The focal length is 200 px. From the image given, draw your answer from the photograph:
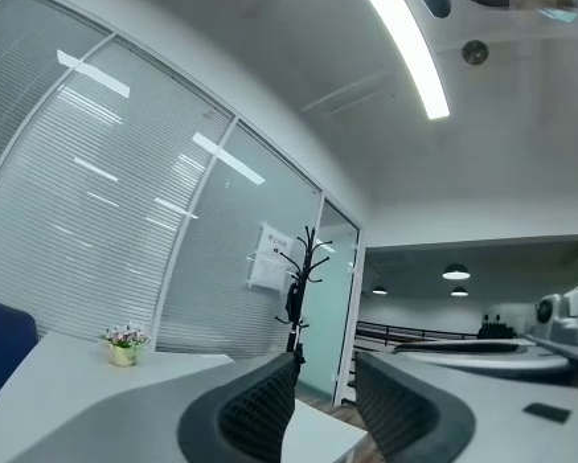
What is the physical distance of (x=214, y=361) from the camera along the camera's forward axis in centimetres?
95.9

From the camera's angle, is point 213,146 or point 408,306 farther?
point 408,306

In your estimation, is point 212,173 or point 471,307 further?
point 471,307

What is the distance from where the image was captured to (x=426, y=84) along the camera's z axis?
1143 millimetres

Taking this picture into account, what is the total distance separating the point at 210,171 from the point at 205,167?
4.2 centimetres

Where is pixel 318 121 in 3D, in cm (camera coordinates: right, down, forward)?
(30.4, -129.1, 217.2)

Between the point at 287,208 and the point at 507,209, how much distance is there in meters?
2.31

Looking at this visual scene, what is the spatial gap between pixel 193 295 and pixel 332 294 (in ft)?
4.83

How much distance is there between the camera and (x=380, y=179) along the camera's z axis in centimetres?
293.1

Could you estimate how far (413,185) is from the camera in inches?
95.78

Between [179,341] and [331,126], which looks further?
[331,126]

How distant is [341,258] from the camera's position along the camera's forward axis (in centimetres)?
227.1

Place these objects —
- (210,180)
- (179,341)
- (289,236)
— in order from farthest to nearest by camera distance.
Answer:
(289,236) > (210,180) > (179,341)

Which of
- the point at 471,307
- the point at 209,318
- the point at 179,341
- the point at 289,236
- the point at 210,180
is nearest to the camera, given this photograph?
the point at 179,341

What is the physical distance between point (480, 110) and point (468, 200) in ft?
3.91

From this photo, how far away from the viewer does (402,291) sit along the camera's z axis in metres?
4.56

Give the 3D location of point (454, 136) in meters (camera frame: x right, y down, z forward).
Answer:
(2.291, -1.443, 2.154)

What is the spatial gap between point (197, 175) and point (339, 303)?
6.207ft

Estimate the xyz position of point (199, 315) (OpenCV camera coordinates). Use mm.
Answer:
(-552, 489, 1109)

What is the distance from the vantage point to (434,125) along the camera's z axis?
206.8cm

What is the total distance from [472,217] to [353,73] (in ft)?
6.79

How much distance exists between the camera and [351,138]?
2.66 meters

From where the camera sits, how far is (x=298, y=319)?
4.085 ft
